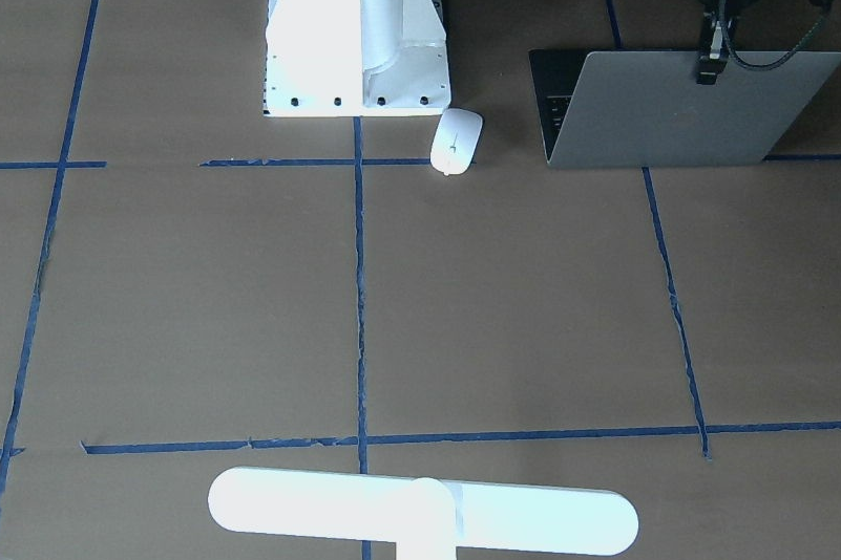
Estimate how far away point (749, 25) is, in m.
1.137
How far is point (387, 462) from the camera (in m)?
0.822
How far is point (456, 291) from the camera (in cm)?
92.0
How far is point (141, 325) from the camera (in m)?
0.881
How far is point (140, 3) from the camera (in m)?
1.102
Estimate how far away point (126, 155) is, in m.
0.982
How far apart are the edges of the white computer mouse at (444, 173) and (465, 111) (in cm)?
10.7
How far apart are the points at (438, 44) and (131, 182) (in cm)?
48.3
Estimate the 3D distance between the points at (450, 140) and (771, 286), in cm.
46.6
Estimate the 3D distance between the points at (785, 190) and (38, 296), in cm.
100.1
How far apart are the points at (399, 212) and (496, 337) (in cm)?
21.9
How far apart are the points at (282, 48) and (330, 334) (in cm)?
46.3
